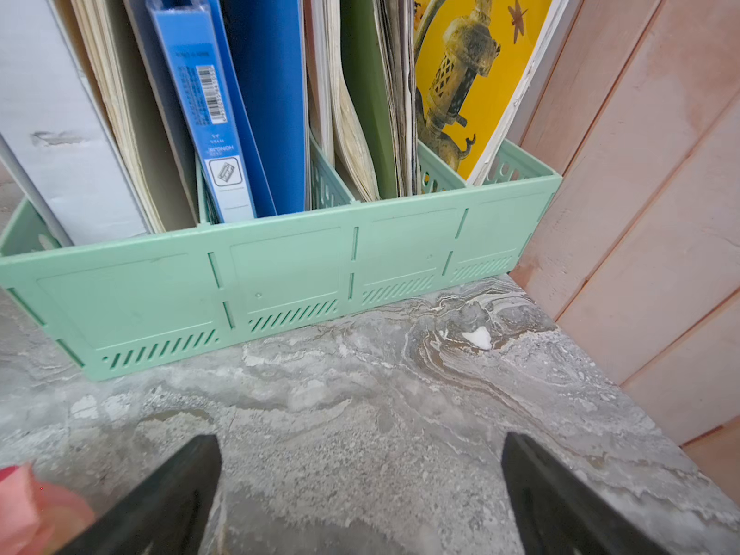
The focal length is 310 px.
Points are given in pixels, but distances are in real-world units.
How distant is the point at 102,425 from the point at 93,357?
36 millimetres

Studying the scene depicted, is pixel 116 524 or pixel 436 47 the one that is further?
pixel 436 47

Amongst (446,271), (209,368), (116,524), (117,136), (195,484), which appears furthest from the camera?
(446,271)

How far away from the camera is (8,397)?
176 millimetres

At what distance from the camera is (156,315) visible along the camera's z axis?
0.548 ft

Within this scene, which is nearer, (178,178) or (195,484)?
(195,484)

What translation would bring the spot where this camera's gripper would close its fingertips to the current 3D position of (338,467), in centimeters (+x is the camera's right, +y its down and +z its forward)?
(-1.6, 4.9, 7.7)

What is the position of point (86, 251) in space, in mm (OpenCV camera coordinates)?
(-125, -11, 133)

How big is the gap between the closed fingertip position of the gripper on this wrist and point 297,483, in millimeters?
94

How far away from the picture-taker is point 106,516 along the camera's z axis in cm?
6.4

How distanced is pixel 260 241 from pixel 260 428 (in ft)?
0.336

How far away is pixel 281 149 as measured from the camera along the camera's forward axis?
0.187m

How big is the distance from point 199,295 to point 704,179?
1.007 feet

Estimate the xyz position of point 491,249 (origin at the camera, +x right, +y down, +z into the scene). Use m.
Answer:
(0.098, -0.021, 0.253)

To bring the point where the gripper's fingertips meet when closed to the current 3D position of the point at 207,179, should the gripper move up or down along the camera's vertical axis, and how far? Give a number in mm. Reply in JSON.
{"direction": "up", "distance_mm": 94}

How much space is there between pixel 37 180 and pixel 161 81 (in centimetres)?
8.1

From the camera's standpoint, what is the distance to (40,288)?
0.448 ft

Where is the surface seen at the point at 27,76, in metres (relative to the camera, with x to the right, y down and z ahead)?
(-0.147, -0.080, 0.128)

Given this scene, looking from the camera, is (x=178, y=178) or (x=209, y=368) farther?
(x=209, y=368)

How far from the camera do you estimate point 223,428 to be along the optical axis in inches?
7.04

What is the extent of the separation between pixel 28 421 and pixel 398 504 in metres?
0.208

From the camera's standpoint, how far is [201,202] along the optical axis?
0.165m

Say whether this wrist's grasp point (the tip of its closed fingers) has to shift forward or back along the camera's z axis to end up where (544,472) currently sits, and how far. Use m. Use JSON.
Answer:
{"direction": "back", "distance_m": 0.019}

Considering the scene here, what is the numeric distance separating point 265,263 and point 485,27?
0.230m

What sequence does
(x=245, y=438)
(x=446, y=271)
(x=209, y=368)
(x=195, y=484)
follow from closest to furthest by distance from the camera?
(x=195, y=484)
(x=245, y=438)
(x=209, y=368)
(x=446, y=271)

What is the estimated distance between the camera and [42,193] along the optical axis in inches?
6.11

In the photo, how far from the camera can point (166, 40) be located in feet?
0.368
